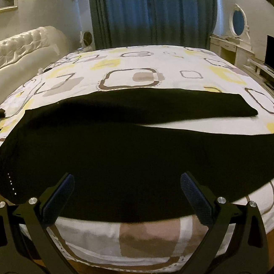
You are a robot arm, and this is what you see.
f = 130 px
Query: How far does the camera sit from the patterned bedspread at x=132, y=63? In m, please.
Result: Roughly 0.677 m.
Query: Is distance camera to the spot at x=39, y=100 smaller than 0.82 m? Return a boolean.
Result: true
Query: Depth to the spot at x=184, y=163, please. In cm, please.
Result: Its depth is about 21.2 cm.
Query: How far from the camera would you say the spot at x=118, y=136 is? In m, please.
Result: It's roughly 0.261 m from the lens.
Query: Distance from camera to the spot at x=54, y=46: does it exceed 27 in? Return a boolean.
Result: true
